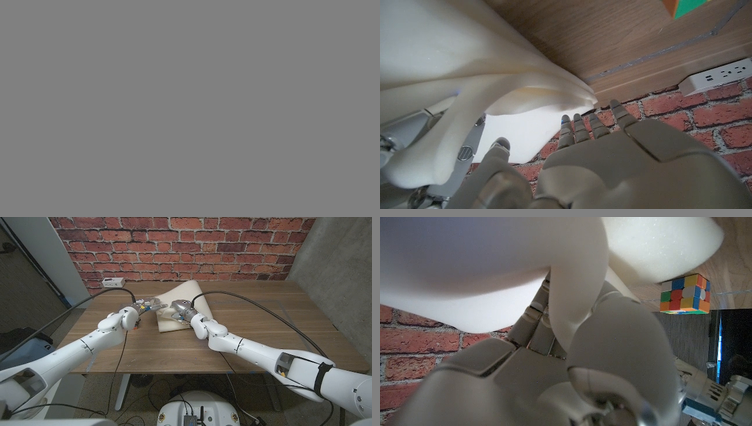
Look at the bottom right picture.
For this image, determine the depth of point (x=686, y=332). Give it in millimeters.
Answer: About 1486 mm from the camera.
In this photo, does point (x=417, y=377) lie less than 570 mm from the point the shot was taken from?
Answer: Yes.
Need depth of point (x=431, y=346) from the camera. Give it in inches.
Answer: I'd say 14.7 in.
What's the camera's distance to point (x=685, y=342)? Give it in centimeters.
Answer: Around 147.1 cm.
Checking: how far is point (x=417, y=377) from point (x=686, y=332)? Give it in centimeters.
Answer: Around 209.8 cm.
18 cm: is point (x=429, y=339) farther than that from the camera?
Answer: Yes.
